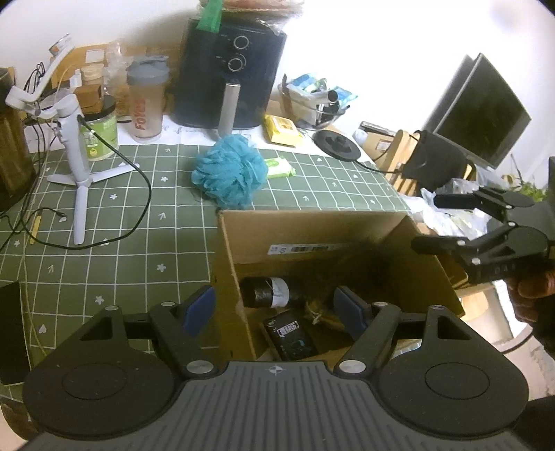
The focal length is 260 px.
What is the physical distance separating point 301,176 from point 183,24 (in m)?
0.67

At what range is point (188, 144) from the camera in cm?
55.0

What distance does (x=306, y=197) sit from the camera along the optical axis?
1.797ft

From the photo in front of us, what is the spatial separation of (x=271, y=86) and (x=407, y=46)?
2.413 feet

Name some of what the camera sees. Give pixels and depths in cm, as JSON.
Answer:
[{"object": "dark bottle", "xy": [267, 292], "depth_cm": 33.3}, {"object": "monitor", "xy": [482, 115], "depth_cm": 98.1}, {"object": "teal bath pouf", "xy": [229, 172], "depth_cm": 41.1}, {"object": "black air fryer", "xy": [229, 73], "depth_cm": 49.0}, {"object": "open cardboard box", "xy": [312, 229], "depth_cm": 29.1}, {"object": "white tripod", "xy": [78, 173], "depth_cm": 33.7}]

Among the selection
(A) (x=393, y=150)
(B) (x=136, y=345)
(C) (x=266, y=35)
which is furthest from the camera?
(A) (x=393, y=150)

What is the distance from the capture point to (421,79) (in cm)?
91.7

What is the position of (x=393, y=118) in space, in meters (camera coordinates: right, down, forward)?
(0.587, -0.563, 1.098)

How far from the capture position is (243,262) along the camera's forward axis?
0.30 m

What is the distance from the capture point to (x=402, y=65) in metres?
0.86

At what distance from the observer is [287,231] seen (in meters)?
0.28

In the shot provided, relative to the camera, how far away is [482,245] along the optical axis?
0.15 metres

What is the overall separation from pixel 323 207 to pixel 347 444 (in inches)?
20.65

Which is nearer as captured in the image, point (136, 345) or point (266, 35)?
point (136, 345)

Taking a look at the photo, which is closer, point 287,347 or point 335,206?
point 287,347

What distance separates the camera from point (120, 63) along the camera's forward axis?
52.8 centimetres

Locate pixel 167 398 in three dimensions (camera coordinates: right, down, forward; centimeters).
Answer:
(-2.4, 3.7, 4.5)

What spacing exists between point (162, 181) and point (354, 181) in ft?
1.53
